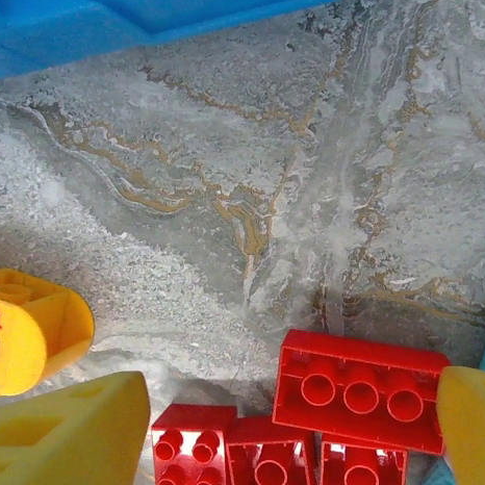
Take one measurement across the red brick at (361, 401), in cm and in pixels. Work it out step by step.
Real size ≈ 3.7 cm
Opposite edges: (355, 444), (371, 343)
Size in the image = √((371 − 355)² + (444 − 343)²) = 102 px
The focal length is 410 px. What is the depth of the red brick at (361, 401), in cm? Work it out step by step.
Depth = focal length × real size ÷ size in the image = 410 × 3.7 ÷ 102 = 14.9 cm
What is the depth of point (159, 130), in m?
0.175
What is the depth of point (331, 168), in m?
0.166
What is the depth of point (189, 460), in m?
0.168
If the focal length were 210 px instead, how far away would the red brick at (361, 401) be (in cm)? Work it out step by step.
Depth = focal length × real size ÷ size in the image = 210 × 3.7 ÷ 102 = 7.6 cm
